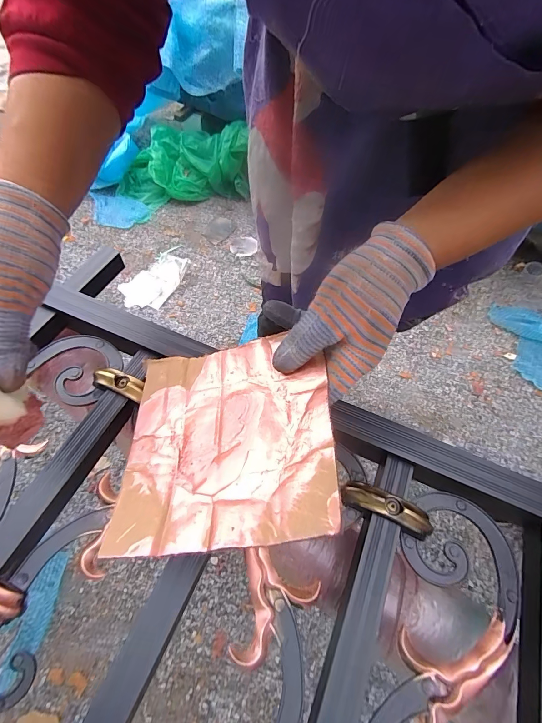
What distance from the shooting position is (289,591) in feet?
0.868

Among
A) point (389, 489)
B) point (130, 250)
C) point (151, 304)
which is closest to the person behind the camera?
point (389, 489)

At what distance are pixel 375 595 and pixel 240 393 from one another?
0.608ft

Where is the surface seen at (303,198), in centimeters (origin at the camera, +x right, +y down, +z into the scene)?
(3.5, -17.3, 36.1)

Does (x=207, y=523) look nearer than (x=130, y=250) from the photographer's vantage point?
Yes

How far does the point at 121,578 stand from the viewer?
2.585ft

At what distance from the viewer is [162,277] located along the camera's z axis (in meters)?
1.259

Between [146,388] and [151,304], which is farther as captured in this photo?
[151,304]

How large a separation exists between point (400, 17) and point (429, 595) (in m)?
0.402

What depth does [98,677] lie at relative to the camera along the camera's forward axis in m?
0.708

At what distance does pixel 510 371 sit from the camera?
1084 mm

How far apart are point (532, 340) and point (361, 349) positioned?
1.206 metres

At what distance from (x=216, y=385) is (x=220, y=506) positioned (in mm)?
98

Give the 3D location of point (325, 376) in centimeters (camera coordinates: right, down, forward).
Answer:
(3.9, 1.1, 24.5)

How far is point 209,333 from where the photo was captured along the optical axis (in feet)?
3.739

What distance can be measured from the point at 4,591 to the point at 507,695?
399 mm

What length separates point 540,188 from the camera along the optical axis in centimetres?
20.7

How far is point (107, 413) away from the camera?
325mm

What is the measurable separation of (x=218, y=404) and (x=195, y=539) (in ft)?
0.320

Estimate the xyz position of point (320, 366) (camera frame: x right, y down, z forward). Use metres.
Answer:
(0.036, 0.004, 0.251)

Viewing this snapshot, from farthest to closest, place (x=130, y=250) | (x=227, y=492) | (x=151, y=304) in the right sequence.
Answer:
(x=130, y=250), (x=151, y=304), (x=227, y=492)

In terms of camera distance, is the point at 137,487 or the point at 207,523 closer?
the point at 207,523

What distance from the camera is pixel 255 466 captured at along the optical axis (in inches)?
8.94
